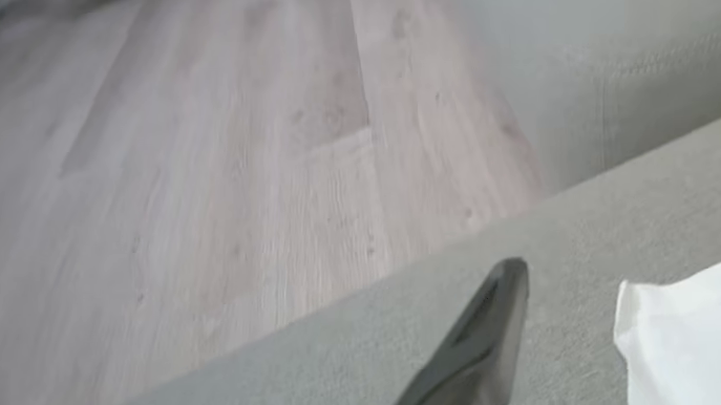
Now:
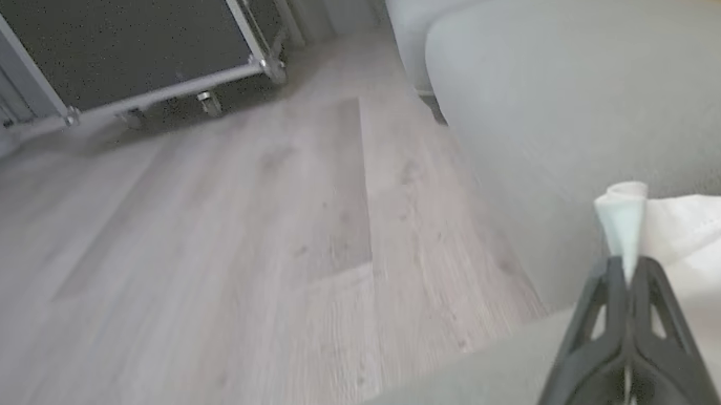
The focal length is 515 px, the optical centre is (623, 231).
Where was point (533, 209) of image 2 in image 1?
[527, 70]
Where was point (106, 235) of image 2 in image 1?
[101, 105]
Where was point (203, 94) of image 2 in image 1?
out of view
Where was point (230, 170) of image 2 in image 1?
[214, 28]
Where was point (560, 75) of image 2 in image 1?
out of view
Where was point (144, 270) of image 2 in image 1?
[143, 140]
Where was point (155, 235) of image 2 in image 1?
[149, 103]
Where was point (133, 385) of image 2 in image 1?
[152, 257]
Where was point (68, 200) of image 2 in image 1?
[58, 69]
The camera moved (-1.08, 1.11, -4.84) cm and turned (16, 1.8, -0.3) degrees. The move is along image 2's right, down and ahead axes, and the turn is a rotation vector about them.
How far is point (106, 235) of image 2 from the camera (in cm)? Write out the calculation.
In image 1: (101, 105)
Lens distortion: too large to triangulate
Depth ≈ 131.8 cm
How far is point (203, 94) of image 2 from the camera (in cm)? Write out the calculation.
In image 1: out of view, so can't triangulate
Depth ≈ 196.0 cm
